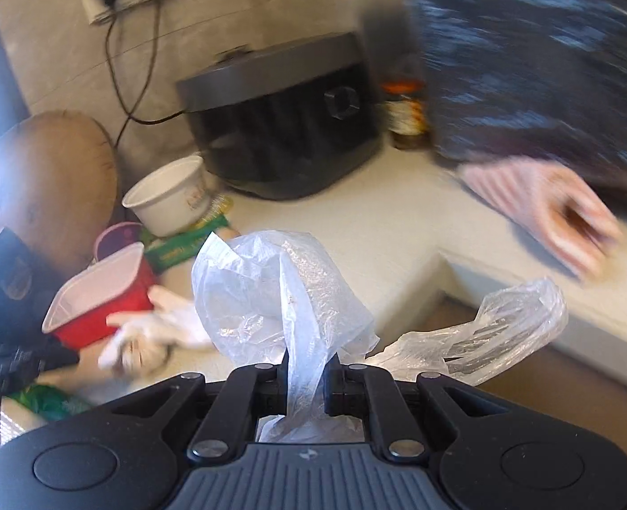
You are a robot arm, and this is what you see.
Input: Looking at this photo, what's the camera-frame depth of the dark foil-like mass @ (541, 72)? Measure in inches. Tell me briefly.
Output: About 9.4 inches.
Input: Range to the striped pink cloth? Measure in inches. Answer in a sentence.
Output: It's about 9.7 inches away.
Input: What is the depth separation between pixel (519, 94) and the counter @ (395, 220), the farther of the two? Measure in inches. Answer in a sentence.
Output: The counter @ (395, 220) is farther by 4.2 inches.
